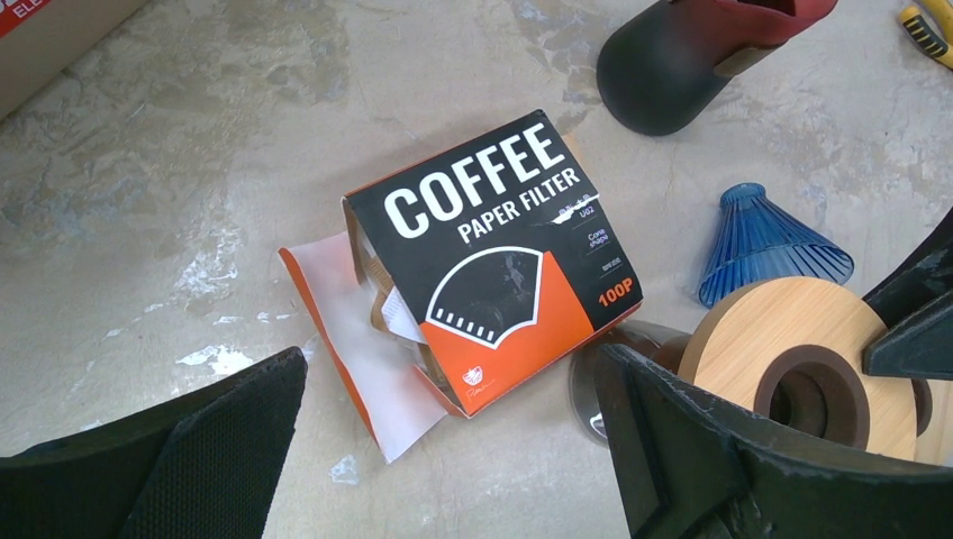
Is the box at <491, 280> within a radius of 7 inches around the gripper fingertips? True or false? true
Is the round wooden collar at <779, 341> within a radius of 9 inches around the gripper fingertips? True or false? true
